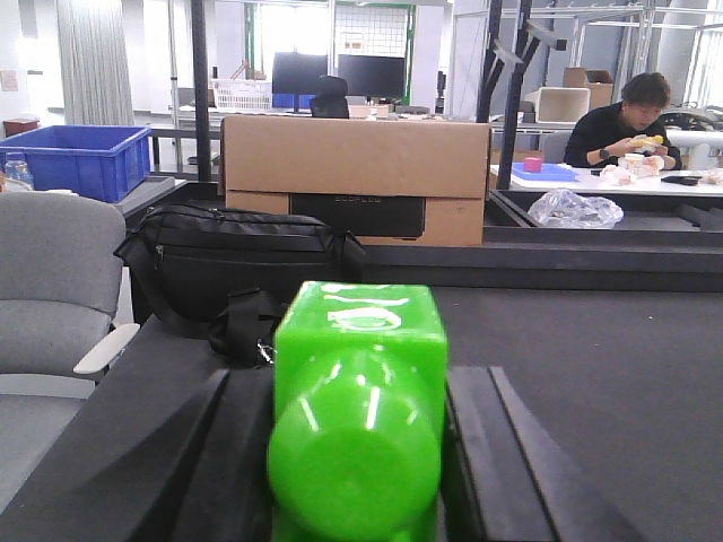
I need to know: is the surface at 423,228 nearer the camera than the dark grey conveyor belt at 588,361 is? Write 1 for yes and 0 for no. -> 0
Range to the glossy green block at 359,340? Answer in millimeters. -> 91
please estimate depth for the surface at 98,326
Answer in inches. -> 45.7
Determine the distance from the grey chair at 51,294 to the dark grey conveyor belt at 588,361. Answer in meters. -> 1.052
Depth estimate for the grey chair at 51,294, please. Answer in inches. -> 47.1
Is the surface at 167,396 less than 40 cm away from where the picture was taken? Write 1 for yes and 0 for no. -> 0
